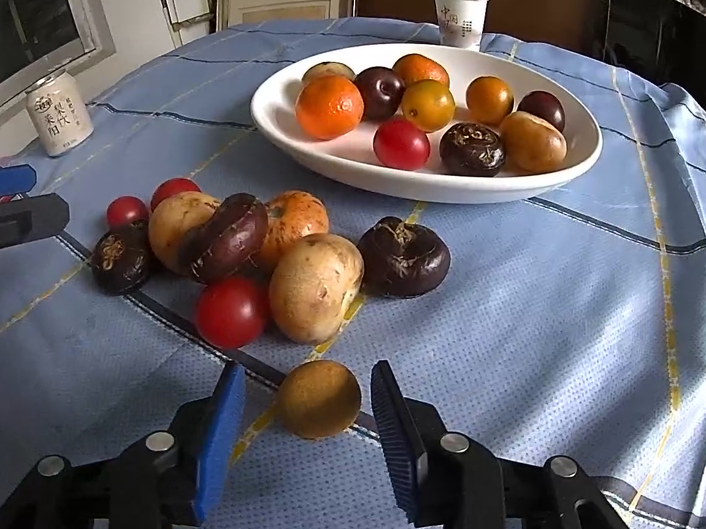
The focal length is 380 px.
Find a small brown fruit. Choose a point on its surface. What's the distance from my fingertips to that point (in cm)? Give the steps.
Where the fingertips would meet: pixel (312, 379), depth: about 12.9 cm
Small brown fruit: pixel (319, 399), depth: about 11.7 cm
Ahead = object depth - fingertip depth = 11.7 - 12.9 = -1.2 cm
Right of the fingertips: about 0.2 cm
Down from the fingertips: about 0.3 cm
Total distance = sqrt(ahead^2 + right^2 + down^2) = sqrt((-1.2)^2 + 0.2^2 + 0.3^2) = 1.3 cm
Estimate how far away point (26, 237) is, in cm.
12.3
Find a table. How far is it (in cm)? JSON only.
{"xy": [552, 349], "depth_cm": 13.6}
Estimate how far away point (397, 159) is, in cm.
20.0
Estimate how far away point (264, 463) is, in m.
0.12
